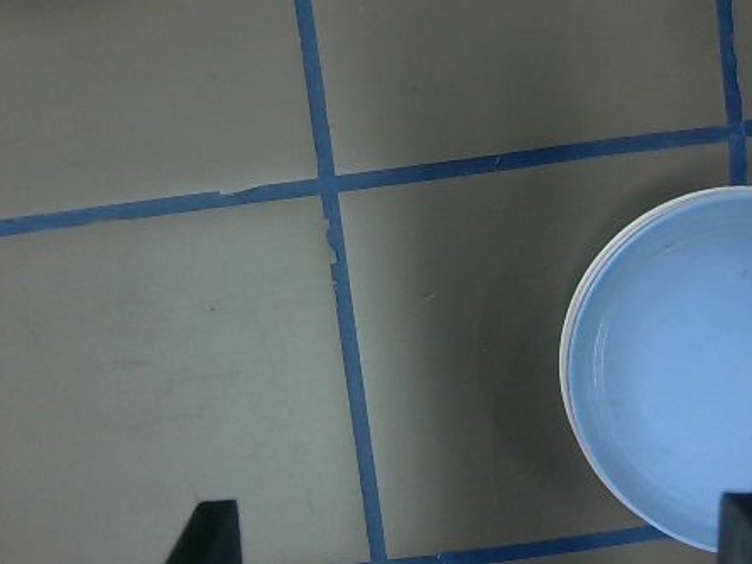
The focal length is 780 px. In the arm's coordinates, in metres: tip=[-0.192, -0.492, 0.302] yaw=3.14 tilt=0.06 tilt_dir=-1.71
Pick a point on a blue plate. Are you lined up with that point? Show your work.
Blue plate: pixel (749, 335)
Where the gripper would land: (434, 300)
Offset right in the image ≈ 0.189 m
Offset up in the image ≈ -0.025 m
Image right, in the arm's axes = (cos(yaw), sin(yaw)) = (cos(3.14), sin(3.14)) = (-1.000, 0.002)
Image up, in the arm's axes = (-sin(yaw), cos(yaw)) = (-0.002, -1.000)
Move = offset right * image right + offset up * image up = 0.189 * (-1.000, 0.002) + (-0.025) * (-0.002, -1.000) = (-0.189, 0.025) m
Goal = tip + move = (-0.192, -0.492) + (-0.189, 0.025) = (-0.381, -0.467) m
Distance to move = sqrt((-0.189)^2 + 0.025^2) = 0.191 m
Lined up (within 0.02 m)? 0.191 >= 0.02, so no
